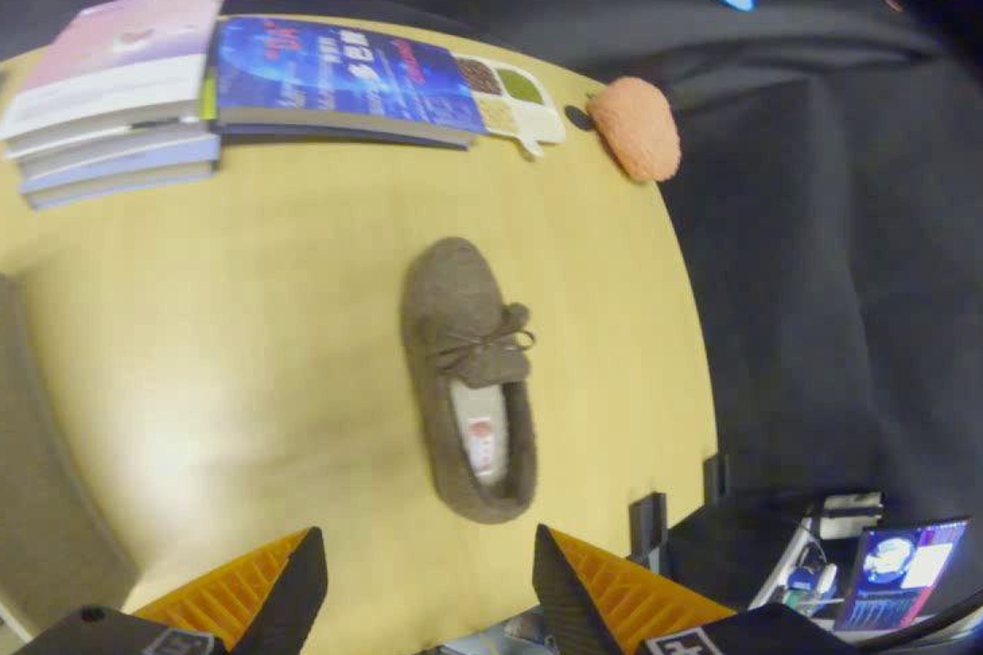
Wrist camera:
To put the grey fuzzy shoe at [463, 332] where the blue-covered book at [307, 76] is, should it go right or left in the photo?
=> Left
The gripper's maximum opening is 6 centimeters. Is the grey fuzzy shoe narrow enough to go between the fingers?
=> No
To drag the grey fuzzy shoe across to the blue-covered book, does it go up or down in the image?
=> Up
